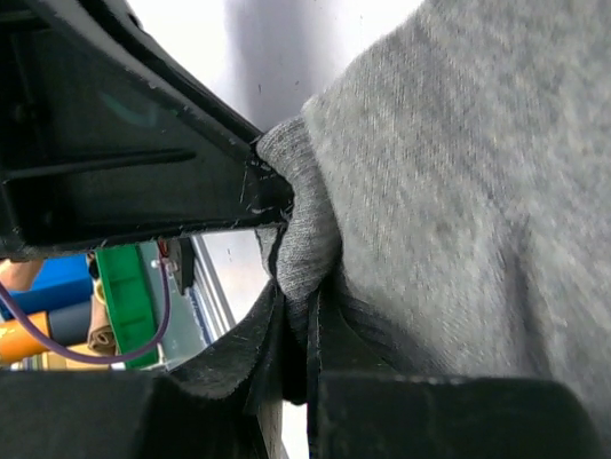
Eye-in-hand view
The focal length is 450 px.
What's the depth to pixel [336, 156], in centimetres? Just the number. 11.2
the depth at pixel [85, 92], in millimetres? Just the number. 126
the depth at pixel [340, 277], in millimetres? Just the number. 128
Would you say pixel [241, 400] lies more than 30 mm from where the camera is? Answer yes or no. Yes.
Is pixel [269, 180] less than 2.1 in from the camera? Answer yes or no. No.
